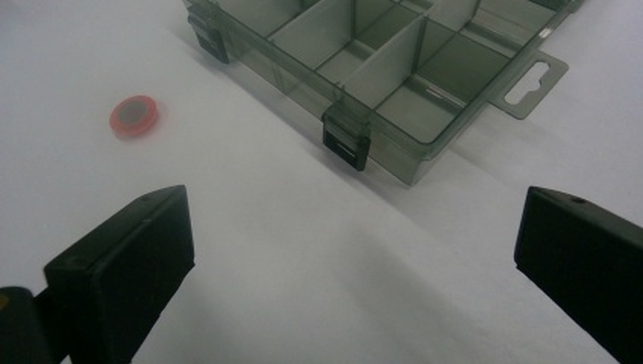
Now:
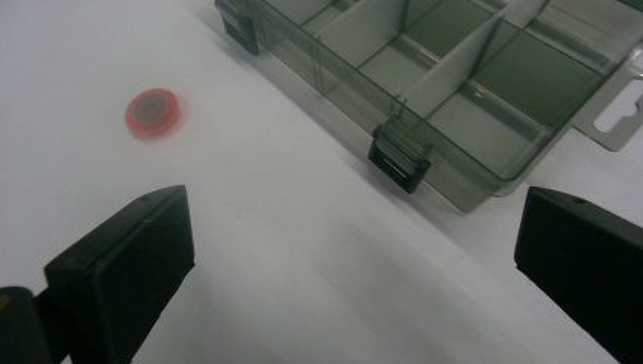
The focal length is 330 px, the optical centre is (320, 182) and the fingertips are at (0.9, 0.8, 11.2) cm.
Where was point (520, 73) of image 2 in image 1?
[450, 63]
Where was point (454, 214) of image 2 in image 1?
[400, 188]
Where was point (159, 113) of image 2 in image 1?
[140, 116]
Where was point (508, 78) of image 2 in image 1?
[442, 68]
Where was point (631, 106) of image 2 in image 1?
[536, 83]
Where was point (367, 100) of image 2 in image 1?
[319, 93]
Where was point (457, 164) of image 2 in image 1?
[392, 138]
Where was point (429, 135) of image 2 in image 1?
[365, 114]
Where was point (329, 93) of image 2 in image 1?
[291, 92]
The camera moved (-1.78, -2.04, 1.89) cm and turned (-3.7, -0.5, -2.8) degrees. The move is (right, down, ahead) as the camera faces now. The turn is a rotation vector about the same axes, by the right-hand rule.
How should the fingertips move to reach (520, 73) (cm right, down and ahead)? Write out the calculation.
Match in image 1: (450, 63)
Lens distortion: small
Without the rotation = (450, 63) rotated by (3.7, 0.5, 2.8) degrees = (463, 45)
Disparity in x = 463 − 520 = -57 px
Pixels from centre = 463 − 320 = 143 px
Depth = (focal length × move right − pixels from centre × move ahead) / disparity = (330 × (-1.78) − 143 × 1.89) / (-57) = (-587.4 − 270.27) / (-57) = -857.67 / (-57) = 15.0 cm
Right of the camera = (x − centre x) × depth / focal length = (520 − 320) × 15.0 / 330 = 9.1 cm
Down from the camera = (y − centre y) × depth / focal length = (73 − 182) × 15.0 / 330 = -5.0 cm
Offset = (right, down, depth) − fingertips = (9.1, -5.0, 15.0) − (0.9, 0.8, 11.2) = (8.2, -5.8, 3.8) cm
Would the fingertips close on that exact spot? no
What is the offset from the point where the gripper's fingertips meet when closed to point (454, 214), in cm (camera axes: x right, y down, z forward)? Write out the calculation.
Match in image 1: (400, 188)
Lens distortion: small
Without the rotation = (400, 188) rotated by (3.7, 0.5, 2.8) degrees = (403, 171)
Disparity in x = 403 − 454 = -51 px
Pixels from centre = 403 − 320 = 83 px
Depth = (focal length × move right − pixels from centre × move ahead) / disparity = (330 × (-1.78) − 83 × 1.89) / (-51) = (-587.4 − 156.87) / (-51) = -744.27 / (-51) = 14.6 cm
Right of the camera = (x − centre x) × depth / focal length = (454 − 320) × 14.6 / 330 = 5.9 cm
Down from the camera = (y − centre y) × depth / focal length = (214 − 182) × 14.6 / 330 = 1.4 cm
Offset = (right, down, depth) − fingertips = (5.9, 1.4, 14.6) − (0.9, 0.8, 11.2) = (5.0, 0.6, 3.4) cm
Would the fingertips close on that exact spot? no
